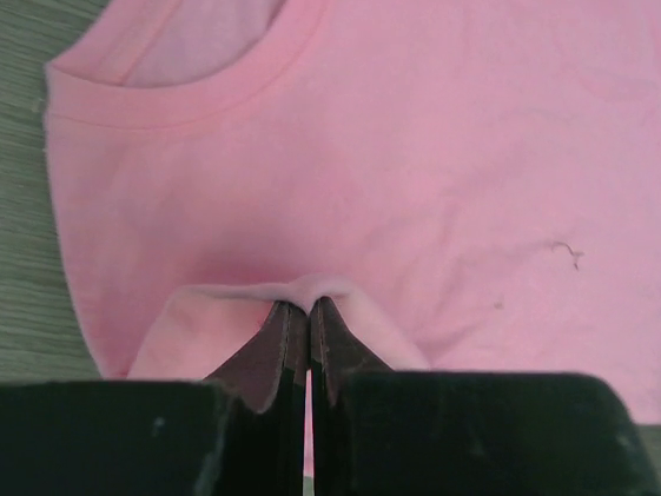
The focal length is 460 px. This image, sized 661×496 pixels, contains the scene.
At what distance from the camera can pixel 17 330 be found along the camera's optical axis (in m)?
0.192

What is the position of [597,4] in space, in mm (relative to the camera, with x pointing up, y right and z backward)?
(162, 178, -310)

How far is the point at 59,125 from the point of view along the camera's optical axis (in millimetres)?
193

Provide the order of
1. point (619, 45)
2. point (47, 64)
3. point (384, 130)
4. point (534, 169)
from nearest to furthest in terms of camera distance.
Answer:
point (47, 64), point (384, 130), point (534, 169), point (619, 45)

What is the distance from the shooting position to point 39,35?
0.617 feet

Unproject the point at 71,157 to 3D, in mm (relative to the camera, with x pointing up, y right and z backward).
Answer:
(39, -112, -196)

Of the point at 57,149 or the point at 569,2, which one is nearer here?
the point at 57,149

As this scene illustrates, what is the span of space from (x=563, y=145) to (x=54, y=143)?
0.293 metres

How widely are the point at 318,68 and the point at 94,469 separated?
9.18 inches

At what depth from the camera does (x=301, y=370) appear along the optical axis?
0.094 meters

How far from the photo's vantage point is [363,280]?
25.5 centimetres

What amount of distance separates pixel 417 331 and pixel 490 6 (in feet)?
0.649

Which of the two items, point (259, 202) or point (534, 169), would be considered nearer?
point (259, 202)

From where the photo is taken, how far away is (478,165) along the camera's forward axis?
0.279 metres

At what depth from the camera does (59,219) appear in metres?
0.196

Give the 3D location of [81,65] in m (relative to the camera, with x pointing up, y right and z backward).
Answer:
(0.079, -0.107, -0.195)

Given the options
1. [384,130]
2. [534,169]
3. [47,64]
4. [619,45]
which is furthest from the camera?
[619,45]

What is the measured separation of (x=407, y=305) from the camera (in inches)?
10.52

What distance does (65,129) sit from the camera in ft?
0.637

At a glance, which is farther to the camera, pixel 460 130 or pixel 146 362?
pixel 460 130

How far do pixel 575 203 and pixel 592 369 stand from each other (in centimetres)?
12.0

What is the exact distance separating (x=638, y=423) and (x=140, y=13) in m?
0.428

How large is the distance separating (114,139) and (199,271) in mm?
71
